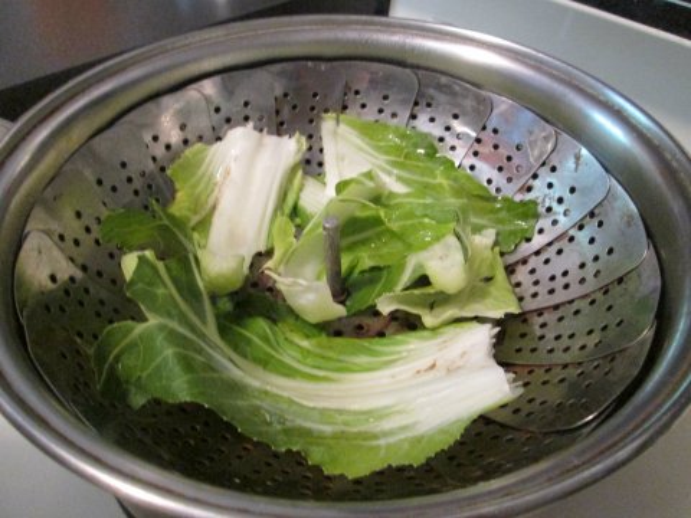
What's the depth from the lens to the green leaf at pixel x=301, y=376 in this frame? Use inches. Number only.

15.7

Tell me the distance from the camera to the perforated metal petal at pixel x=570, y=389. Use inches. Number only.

15.2

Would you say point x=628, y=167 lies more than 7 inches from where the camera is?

yes

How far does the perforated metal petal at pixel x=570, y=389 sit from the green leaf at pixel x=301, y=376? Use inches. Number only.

3.5

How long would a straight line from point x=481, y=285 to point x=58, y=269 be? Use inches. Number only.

5.8

